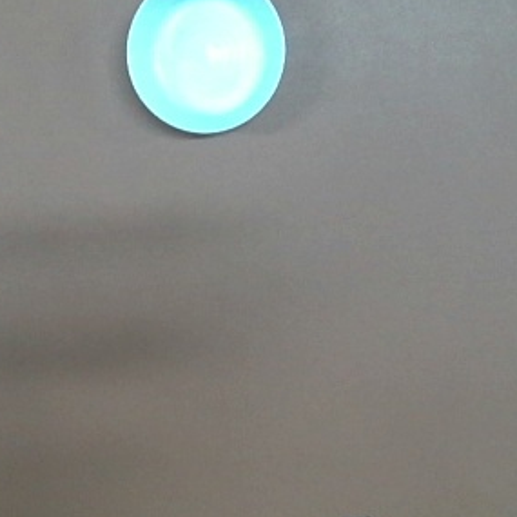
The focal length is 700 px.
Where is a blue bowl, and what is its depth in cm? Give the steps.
Pixel: (205, 37)
Opposite edges: (127, 51), (283, 51)
Size in pixels = 283 − 127 = 156 px
Real size ≈ 12.3 cm
Distance = focal length × real size ÷ size in pixels = 700 × 12.3 ÷ 156 = 55.2 cm
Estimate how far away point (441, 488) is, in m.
0.632
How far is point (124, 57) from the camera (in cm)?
57.4
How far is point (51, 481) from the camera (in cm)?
66.6
